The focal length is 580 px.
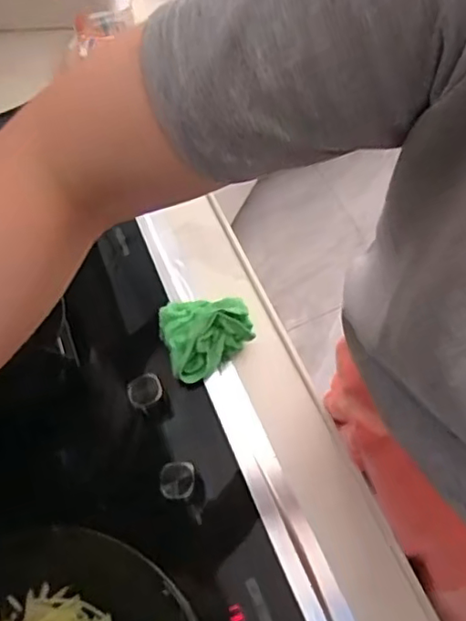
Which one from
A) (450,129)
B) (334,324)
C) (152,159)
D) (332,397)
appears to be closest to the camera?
(450,129)

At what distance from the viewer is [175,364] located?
27.63 inches

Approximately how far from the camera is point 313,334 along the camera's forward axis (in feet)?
5.00

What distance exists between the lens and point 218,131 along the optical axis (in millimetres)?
264

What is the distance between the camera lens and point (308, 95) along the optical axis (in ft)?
0.80

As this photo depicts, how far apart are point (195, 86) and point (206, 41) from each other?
2.0 cm

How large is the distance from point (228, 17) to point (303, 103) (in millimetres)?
48

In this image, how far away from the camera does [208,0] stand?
10.16 inches

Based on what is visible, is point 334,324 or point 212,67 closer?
point 212,67

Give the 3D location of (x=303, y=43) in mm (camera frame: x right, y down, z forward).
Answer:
(29, -109, 231)

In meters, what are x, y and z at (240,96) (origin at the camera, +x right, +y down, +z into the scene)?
(0.004, -0.094, 0.252)

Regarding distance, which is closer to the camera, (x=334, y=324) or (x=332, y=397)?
(x=332, y=397)

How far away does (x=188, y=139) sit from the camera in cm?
27.1

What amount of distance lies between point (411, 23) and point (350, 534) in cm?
106.7

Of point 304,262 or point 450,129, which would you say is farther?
point 304,262

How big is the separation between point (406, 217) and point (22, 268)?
20.0 cm

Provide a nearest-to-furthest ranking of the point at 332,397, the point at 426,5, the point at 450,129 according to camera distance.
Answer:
the point at 426,5, the point at 450,129, the point at 332,397

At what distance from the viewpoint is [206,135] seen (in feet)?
0.87

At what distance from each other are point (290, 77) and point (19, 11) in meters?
1.02

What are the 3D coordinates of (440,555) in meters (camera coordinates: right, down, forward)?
(0.175, 0.204, 0.483)

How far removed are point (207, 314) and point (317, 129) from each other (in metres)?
0.48

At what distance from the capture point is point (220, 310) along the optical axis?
0.71 meters

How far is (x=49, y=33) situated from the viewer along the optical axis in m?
1.10
